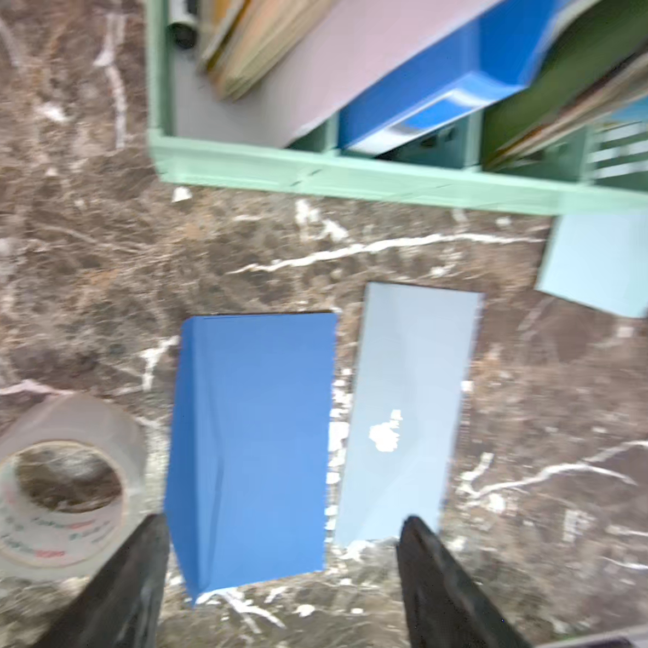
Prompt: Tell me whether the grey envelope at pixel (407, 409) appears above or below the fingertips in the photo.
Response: Above

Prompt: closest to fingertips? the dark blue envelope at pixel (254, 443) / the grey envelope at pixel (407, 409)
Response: The dark blue envelope

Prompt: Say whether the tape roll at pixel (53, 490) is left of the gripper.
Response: Yes

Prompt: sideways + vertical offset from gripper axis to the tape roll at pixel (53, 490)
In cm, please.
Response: 16.3 cm to the left, 12.7 cm down

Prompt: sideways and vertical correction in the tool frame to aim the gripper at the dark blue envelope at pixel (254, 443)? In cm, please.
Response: 2.3 cm to the left, 12.0 cm down

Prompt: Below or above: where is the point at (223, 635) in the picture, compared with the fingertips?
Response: Below

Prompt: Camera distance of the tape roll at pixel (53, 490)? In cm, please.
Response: Approx. 26.1 cm

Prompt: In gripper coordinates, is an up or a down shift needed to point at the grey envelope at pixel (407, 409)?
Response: Down

